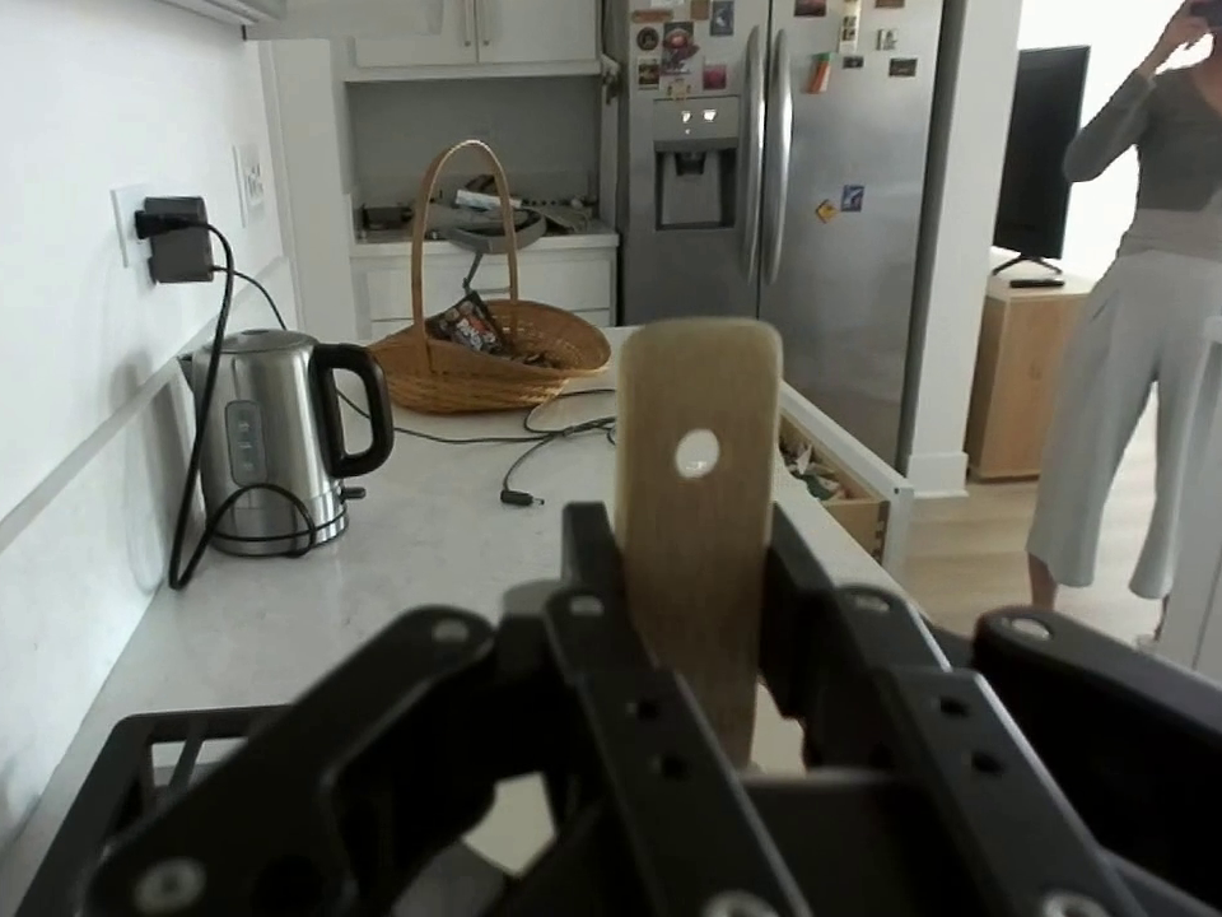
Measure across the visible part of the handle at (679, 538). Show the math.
Actual size ≈ 2.3 cm
Endpoints: (616, 536), (767, 543)
Apparent size = √((767 − 616)² + (543 − 536)²) = 151 px
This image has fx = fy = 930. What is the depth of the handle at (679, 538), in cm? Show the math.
Depth = focal length × actual size / apparent size = 930 × 2.3 / 151 = 14.2 cm
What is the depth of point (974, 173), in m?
2.74
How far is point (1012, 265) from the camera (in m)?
3.17
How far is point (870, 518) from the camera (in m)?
1.19
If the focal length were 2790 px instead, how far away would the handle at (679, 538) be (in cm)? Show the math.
Depth = focal length × actual size / apparent size = 2790 × 2.3 / 151 = 42.5 cm
